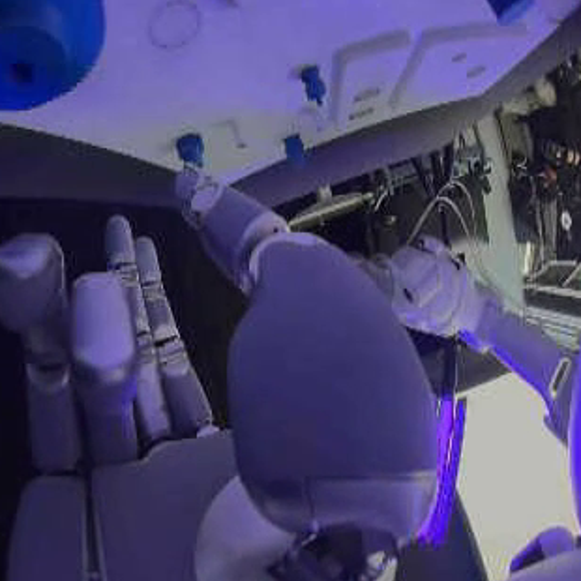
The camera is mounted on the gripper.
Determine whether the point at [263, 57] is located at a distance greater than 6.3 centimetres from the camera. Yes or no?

Yes.

